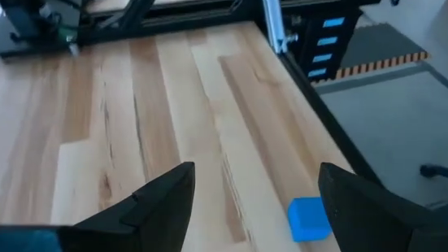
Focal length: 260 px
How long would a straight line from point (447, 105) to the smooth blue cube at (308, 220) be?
Close to 185.2 cm.
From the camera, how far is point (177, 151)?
Depth: 31.0 cm.
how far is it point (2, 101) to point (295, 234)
That's roughly 41.1 cm.
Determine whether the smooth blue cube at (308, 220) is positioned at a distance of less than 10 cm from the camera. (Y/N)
N
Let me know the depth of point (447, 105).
That's 153.0 cm.
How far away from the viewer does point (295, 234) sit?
About 23.5 cm.
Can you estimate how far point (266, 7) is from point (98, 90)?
Estimated: 29.4 cm.
